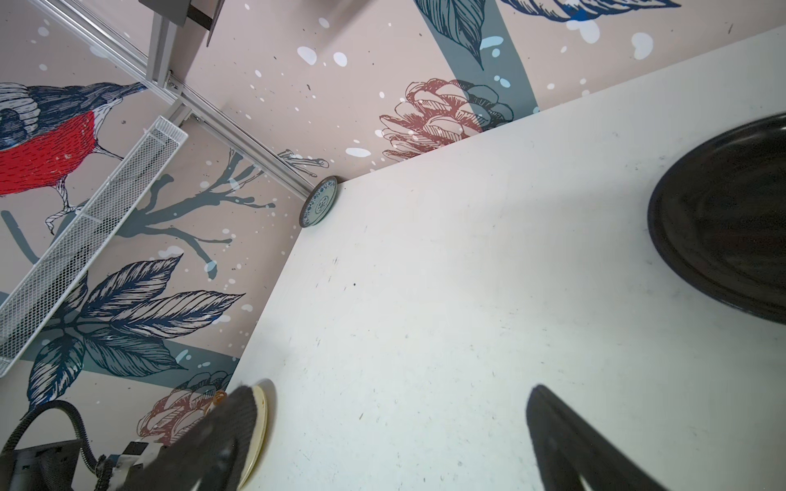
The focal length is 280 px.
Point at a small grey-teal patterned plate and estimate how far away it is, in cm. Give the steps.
Location: (317, 205)
Opposite edges: (303, 227), (336, 177)
Apparent size = sqrt((336 - 303)^2 + (227 - 177)^2) = 60 px
Real size ≈ 14.9 cm
Distance from the camera = focal length * real size / apparent size = 280 * 14.9 / 60 = 69.5 cm
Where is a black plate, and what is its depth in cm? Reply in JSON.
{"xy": [716, 213], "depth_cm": 20.8}
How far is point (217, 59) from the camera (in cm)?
53.2
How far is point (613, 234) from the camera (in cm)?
25.2
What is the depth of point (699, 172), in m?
0.219
